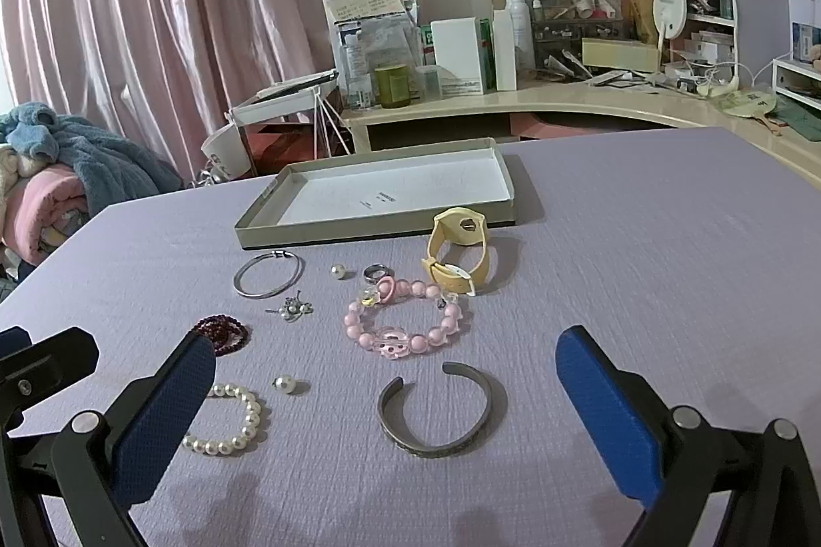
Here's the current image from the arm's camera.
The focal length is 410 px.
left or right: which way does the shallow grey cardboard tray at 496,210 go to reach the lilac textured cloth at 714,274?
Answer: right
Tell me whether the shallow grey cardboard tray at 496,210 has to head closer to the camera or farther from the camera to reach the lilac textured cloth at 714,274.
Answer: closer
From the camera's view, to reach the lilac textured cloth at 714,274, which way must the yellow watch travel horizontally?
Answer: right
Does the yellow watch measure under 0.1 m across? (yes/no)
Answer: yes
